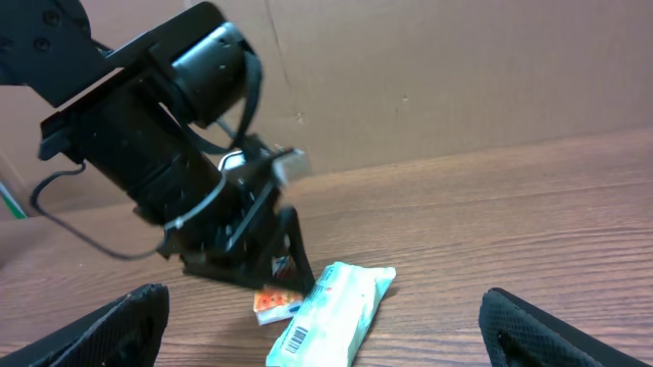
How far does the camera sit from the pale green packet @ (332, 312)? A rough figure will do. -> about 30 centimeters
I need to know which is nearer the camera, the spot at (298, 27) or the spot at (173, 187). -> the spot at (173, 187)
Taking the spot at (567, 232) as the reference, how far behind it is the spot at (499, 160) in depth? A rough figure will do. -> about 18 centimeters
